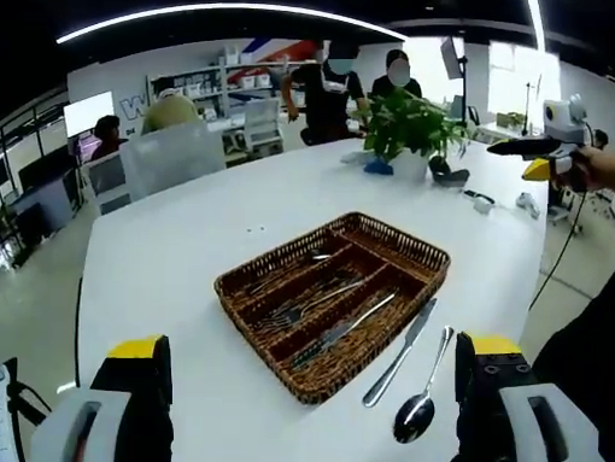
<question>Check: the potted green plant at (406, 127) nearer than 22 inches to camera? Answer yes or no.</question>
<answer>no</answer>
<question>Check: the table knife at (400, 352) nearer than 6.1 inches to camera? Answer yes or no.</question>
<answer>no</answer>
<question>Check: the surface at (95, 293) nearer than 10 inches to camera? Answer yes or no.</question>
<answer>no</answer>
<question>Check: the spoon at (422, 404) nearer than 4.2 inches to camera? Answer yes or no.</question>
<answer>no</answer>
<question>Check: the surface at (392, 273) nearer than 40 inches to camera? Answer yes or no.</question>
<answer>yes</answer>
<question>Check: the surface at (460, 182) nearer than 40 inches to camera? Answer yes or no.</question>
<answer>yes</answer>
